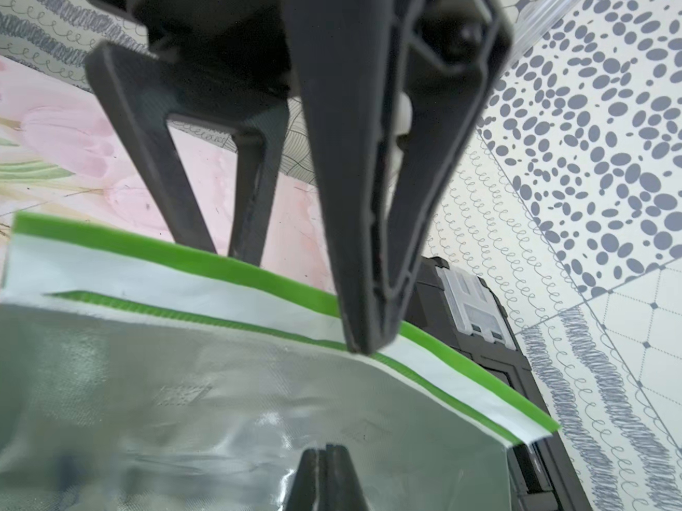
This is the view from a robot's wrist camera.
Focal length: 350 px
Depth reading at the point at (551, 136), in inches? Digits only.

22.0

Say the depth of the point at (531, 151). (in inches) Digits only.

22.7

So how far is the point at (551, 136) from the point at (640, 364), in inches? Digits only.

12.6

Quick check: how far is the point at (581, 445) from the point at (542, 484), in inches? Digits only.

6.7

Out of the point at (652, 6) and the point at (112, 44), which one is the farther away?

point at (652, 6)

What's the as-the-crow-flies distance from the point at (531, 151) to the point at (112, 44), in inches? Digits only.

24.3

